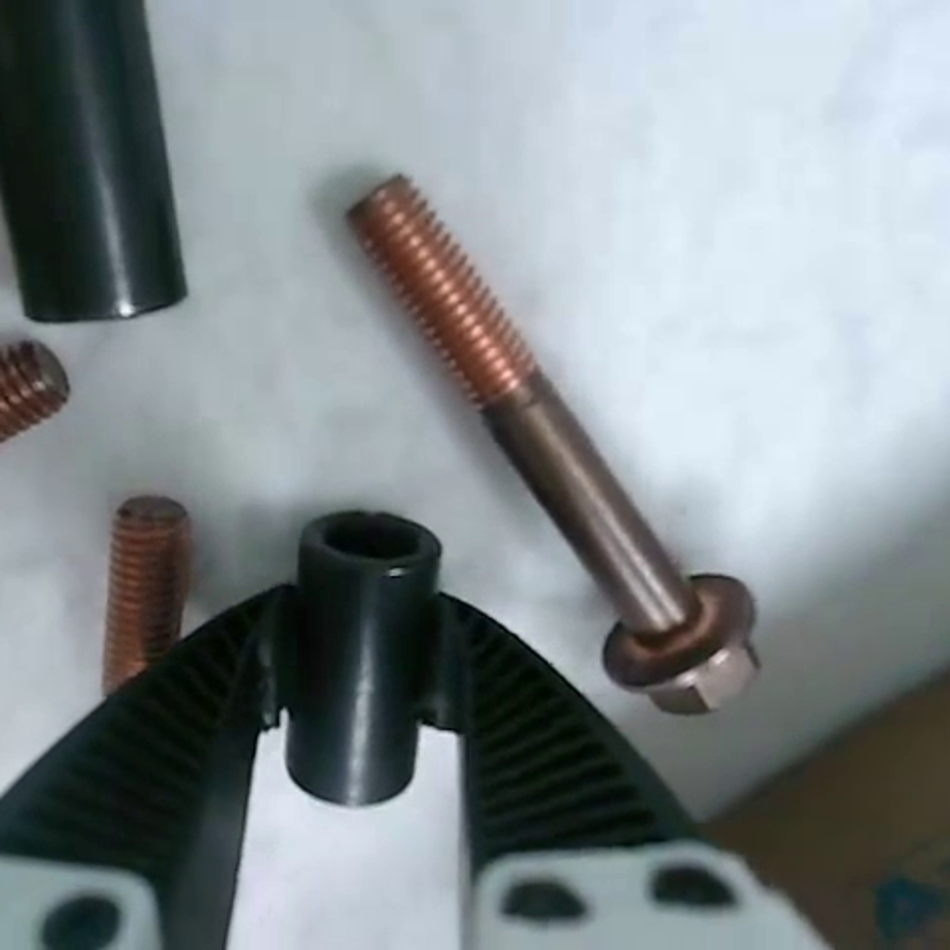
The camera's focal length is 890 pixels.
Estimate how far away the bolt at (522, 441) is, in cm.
10.6
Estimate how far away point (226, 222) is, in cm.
9.7
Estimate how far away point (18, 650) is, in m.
0.12
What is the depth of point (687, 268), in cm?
10.0
